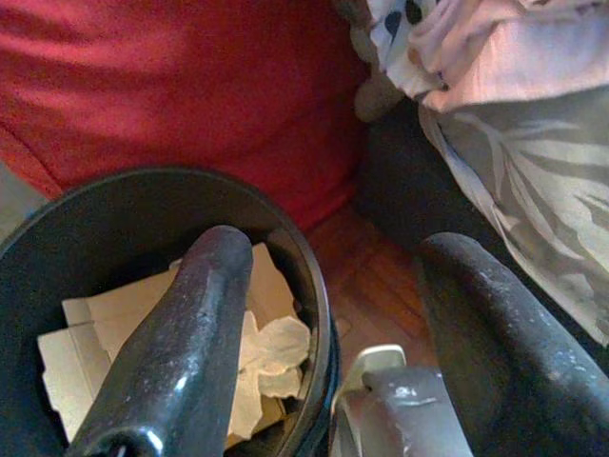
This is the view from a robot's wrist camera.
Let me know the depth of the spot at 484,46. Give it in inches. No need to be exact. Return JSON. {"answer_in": 9}
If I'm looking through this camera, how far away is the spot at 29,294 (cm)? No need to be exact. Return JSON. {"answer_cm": 35}
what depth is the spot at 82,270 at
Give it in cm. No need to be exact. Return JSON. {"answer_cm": 39}
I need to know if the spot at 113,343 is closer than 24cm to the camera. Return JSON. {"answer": false}
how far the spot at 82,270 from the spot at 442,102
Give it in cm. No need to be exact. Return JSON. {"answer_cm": 37}
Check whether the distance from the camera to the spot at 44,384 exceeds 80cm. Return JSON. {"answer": false}
